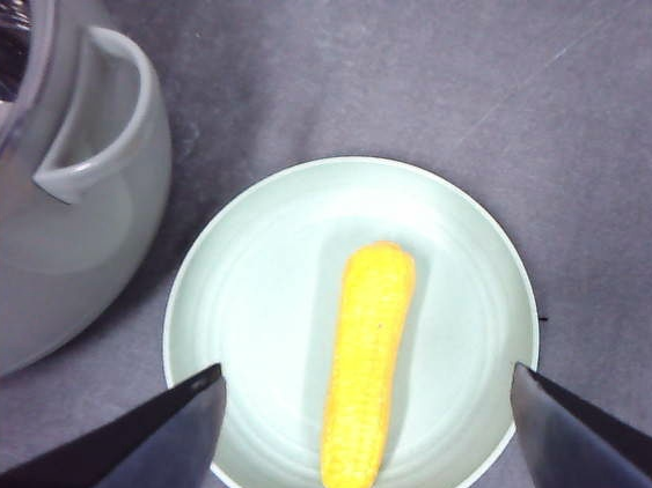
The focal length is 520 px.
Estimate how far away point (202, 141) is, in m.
0.342
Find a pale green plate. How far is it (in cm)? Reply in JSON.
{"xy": [244, 278], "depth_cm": 30.9}
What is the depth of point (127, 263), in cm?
27.9
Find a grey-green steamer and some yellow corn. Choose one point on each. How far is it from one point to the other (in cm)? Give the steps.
Grey-green steamer: at (71, 197), depth ≈ 21.8 cm
Yellow corn: at (367, 364), depth ≈ 26.0 cm
Offset in the image plane ≈ 14.5 cm
Depth offset = 26.0 - 21.8 = 4.2 cm
Total distance = sqrt(offset in the image plane^2 + depth offset^2) = sqrt(14.5^2 + 4.2^2) = 15.1 cm
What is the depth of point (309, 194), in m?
0.312
